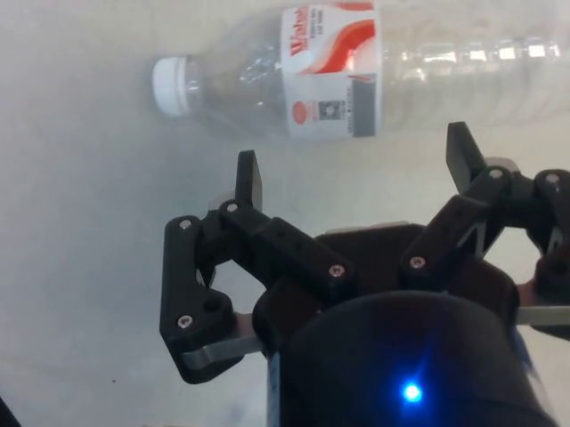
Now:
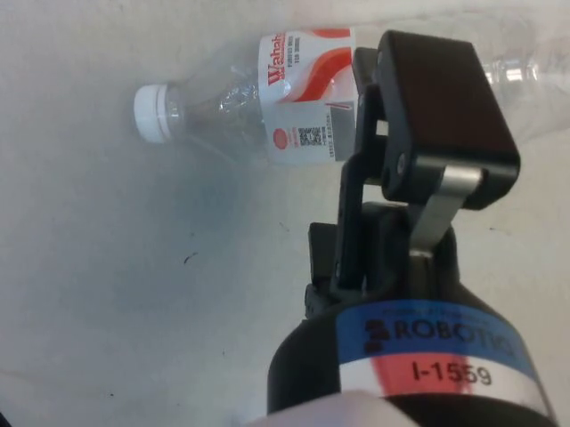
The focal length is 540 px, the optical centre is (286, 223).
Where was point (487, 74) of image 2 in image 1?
[510, 49]
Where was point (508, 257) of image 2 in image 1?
[518, 245]
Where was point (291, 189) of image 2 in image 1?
[304, 170]
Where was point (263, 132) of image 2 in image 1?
[283, 104]
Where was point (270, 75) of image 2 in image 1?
[293, 46]
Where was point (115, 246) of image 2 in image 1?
[125, 225]
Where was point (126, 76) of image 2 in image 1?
[144, 49]
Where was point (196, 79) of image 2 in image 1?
[214, 54]
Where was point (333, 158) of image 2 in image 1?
[351, 134]
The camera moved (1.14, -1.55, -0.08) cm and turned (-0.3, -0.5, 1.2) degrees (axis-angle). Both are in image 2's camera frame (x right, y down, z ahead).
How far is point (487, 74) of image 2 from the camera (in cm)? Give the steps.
Match in image 1: (510, 49)
Lens distortion: small
Corrected for the turn = (510, 49) rotated by (0.3, 0.5, -1.2) degrees = (512, 41)
Disparity in y = 41 - 74 = -33 px
Pixels from centre = 41 - 223 = -182 px
Depth = (focal length * move down - pixels from centre * move ahead) / disparity = (540 * (-1.55) - (-182) * (-0.08)) / (-33) = (-837 - 14.56) / (-33) = -851.56 / (-33) = 25.8 cm
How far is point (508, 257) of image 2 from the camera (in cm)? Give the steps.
Match in image 1: (518, 245)
Lens distortion: small
Corrected for the turn = (518, 245) rotated by (0.3, 0.5, -1.2) degrees = (524, 237)
Disparity in y = 237 - 257 = -20 px
Pixels from centre = 237 - 223 = 14 px
Depth = (focal length * move down - pixels from centre * move ahead) / disparity = (540 * (-1.55) - 14 * (-0.08)) / (-20) = (-837 - (-1.12)) / (-20) = -835.88 / (-20) = 41.8 cm
